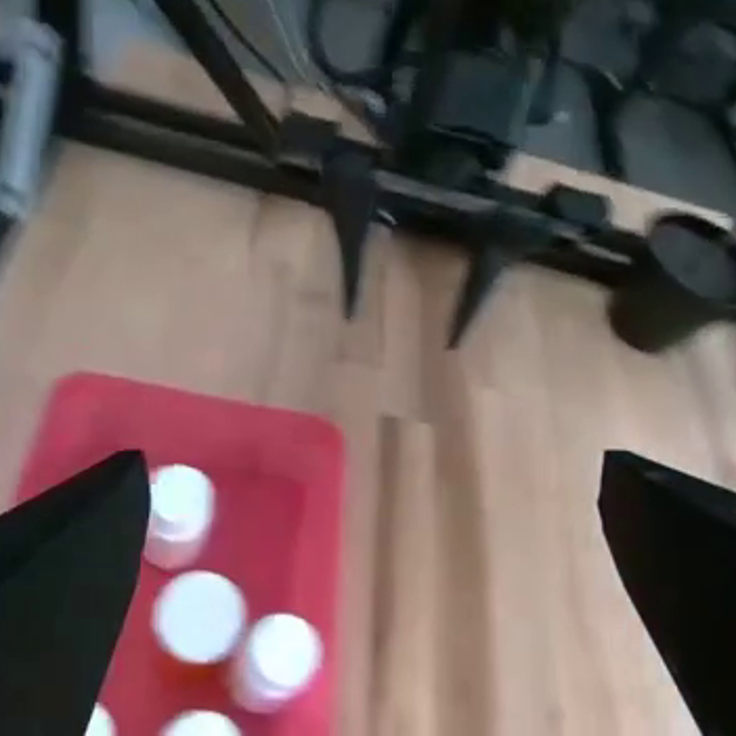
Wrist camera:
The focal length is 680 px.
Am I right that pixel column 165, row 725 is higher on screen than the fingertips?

No.

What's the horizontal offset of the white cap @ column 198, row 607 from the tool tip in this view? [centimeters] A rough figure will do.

Best guess: 8 centimeters to the left.

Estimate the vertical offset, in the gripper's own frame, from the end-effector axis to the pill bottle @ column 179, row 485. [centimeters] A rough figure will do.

Shift 15 centimeters down.

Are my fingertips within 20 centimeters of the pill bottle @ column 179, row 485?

no

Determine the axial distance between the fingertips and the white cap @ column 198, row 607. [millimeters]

193 millimeters from the fingertips.

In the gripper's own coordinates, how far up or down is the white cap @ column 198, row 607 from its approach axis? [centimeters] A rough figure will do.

It's 19 centimeters down in the gripper's frame.

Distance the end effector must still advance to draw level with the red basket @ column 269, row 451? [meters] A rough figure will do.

Around 0.33 meters forward.

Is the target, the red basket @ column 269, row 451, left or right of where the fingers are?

Left, no doubt.

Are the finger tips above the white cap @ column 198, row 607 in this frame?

Yes.

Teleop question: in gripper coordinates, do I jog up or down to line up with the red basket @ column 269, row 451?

Move the gripper down.

